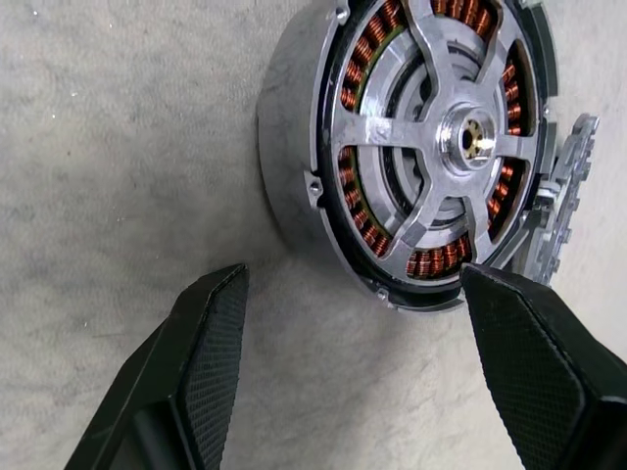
I'd like the distance from the camera to point (507, 181). Report lengths in cm. Roughly is fine. Answer in a sentence.
I'd say 14 centimetres.

how much deeper in the frame is point (309, 349) than point (262, 80)
Report lengths in cm. Roughly is fine. Tell me briefly.
3 centimetres behind.

Distance of the spoked rotor at (441, 146) from camera < 20 centimetres?
Yes

Estimate the camera's range to point (189, 187). Report lengths in cm. Roughly is fine. Answer in a sentence.
That's 9 centimetres.

How far away from the viewer does point (326, 57) sit in cm? Roughly is fine. Answer in a sentence.
I'd say 8 centimetres.

How far do you reckon point (309, 349) is from the spoked rotor at (441, 146) in cm? Roughly is fine. Answer in a sentence.
My estimate is 7 centimetres.

distance camera point (313, 237)
Report lengths in cm. Roughly is fine. Tell me briefly.
10 centimetres from the camera.

Depth reading at point (254, 272) in cm? Roughly is fine. Answer in a sentence.
It's roughly 11 centimetres from the lens.

